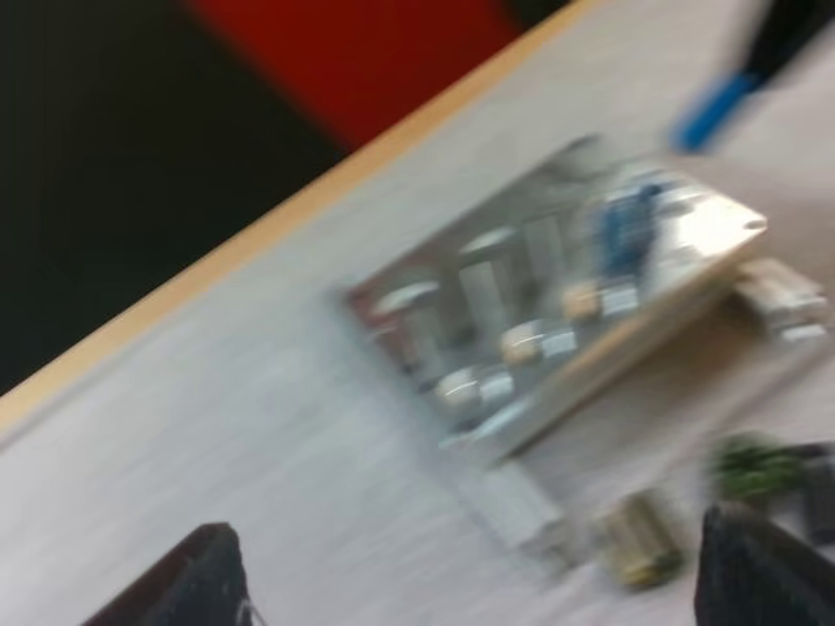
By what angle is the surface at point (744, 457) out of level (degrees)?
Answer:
4
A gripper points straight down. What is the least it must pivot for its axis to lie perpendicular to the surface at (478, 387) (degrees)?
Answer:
4
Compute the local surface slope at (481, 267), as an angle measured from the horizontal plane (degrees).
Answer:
6
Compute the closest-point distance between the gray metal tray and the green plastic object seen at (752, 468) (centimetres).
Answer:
8.7
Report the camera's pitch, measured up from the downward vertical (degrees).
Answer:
46
